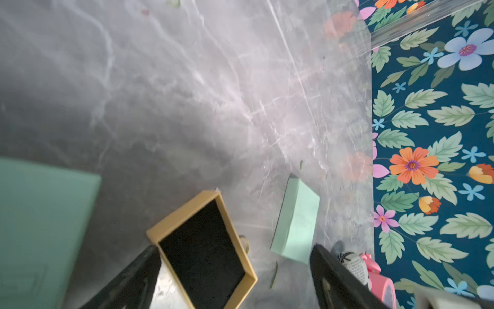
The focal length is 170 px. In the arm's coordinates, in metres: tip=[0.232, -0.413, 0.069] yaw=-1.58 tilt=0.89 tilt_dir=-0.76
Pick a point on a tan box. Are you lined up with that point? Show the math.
Tan box: pixel (168, 224)
Going straight down, the gripper lands at: (208, 238)
Gap right in the image ~ -0.025 m
Gap up in the image ~ 0.012 m
Image right, in the arm's axes = (cos(yaw), sin(yaw)) = (cos(-1.58), sin(-1.58)) = (-0.009, -1.000)
Image up, in the arm's axes = (-sin(yaw), cos(yaw)) = (1.000, -0.009)
Move = gap right * image right + gap up * image up = -0.025 * (-0.009, -1.000) + 0.012 * (1.000, -0.009) = (0.012, 0.025) m
Target = tip + move = (0.232, -0.413) + (0.012, 0.025) = (0.244, -0.388) m
Distance to move = sqrt(0.012**2 + 0.025**2) = 0.028 m
Lined up (within 0.02 m)? 0.028 >= 0.02, so no
